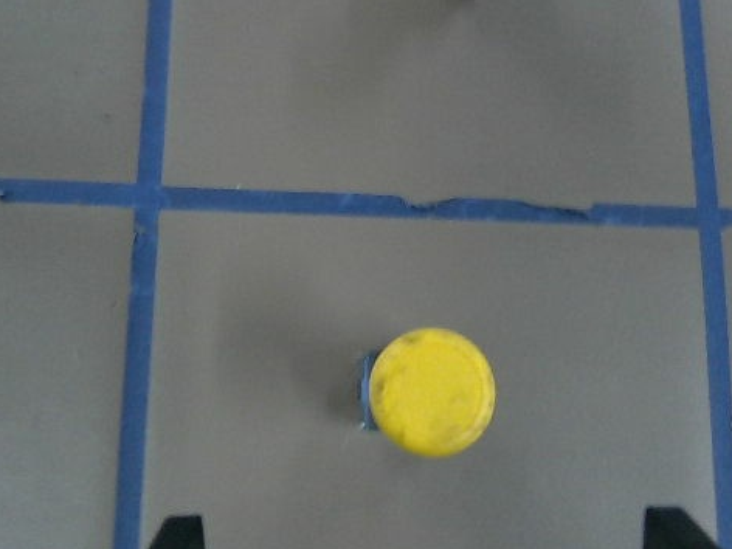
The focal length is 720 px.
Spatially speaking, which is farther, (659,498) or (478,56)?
(478,56)

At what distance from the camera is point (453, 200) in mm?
305

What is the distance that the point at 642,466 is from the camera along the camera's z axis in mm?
295

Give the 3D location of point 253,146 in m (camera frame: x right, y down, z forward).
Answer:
(-0.047, -0.054, 0.302)

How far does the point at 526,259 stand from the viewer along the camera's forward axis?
0.997ft

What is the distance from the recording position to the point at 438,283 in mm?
300

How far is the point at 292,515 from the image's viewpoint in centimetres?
28.2

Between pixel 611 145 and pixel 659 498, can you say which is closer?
pixel 659 498

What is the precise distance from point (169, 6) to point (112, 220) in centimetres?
9.6

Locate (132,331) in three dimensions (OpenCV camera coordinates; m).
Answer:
(-0.093, 0.023, 0.287)

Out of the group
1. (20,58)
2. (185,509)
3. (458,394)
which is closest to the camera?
(458,394)

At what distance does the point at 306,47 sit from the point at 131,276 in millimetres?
122

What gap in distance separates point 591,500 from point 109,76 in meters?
0.264

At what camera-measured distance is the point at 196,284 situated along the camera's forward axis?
29.2 centimetres

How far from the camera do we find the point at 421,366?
210 mm

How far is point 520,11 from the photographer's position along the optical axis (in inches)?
12.62

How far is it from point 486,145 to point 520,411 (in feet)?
0.372

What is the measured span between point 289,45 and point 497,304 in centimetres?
14.2

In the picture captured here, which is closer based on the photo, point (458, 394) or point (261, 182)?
point (458, 394)

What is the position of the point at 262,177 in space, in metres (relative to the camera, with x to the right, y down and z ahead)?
(-0.043, -0.040, 0.301)

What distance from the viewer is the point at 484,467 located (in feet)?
0.951

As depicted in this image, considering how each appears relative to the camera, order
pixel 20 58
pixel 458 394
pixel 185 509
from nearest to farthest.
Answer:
pixel 458 394
pixel 185 509
pixel 20 58

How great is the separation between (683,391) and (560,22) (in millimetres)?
169
